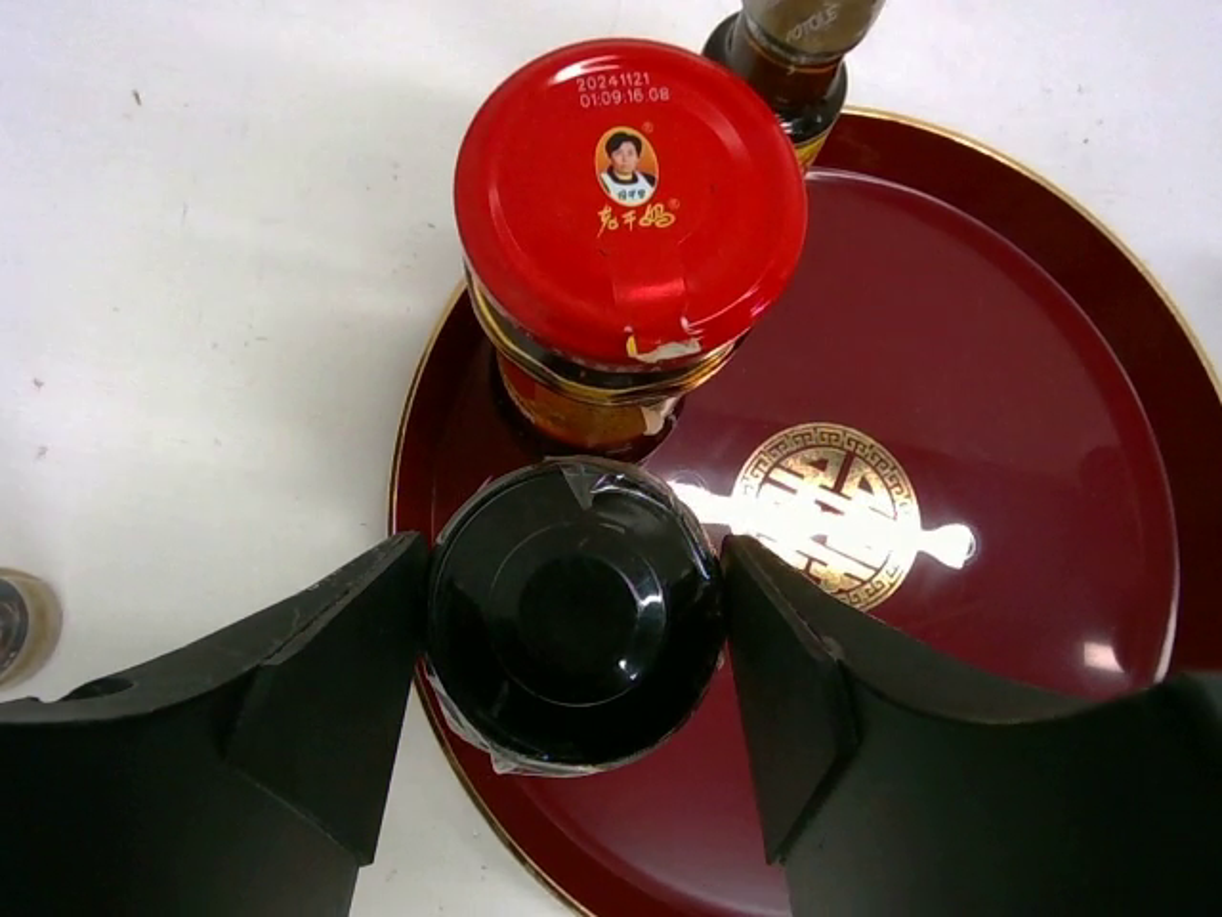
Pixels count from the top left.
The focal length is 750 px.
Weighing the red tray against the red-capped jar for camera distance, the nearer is the red-capped jar.
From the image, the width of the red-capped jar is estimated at 6.4 cm.
